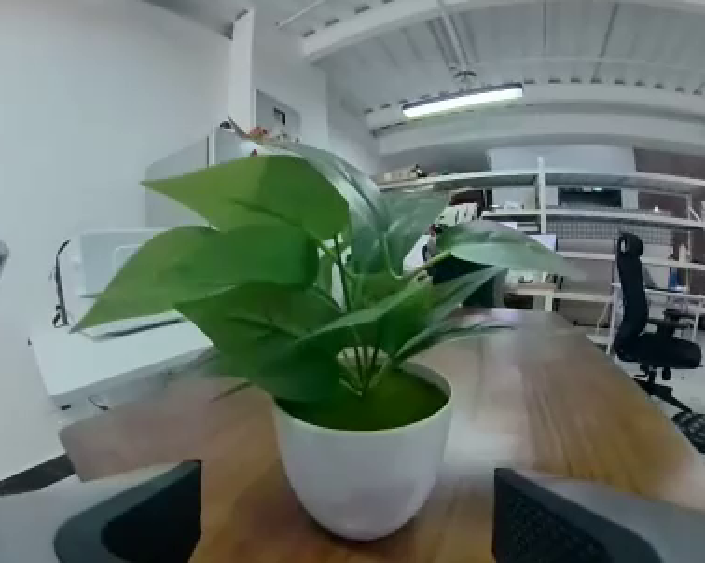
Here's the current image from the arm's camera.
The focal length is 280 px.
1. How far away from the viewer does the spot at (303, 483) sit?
114 millimeters
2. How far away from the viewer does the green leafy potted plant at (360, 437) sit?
101 millimeters
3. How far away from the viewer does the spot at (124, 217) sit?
1219 millimeters
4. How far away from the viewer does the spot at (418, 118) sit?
3430 millimeters
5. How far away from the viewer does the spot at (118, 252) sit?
556 millimeters
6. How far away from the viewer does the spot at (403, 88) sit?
2955 millimeters
